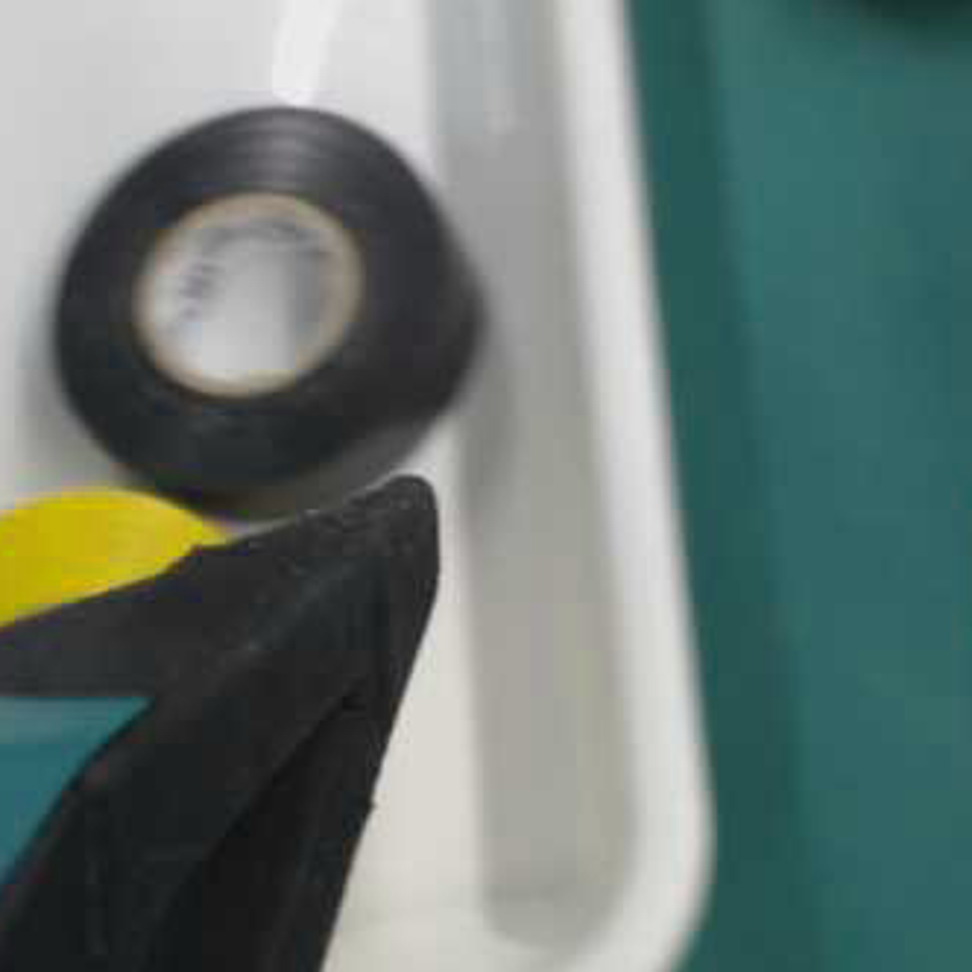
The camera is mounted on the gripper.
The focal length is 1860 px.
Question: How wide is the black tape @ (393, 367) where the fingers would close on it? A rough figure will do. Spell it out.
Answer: Seven centimetres.

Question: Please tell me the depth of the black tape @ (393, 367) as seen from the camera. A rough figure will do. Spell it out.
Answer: Thirty-one centimetres.

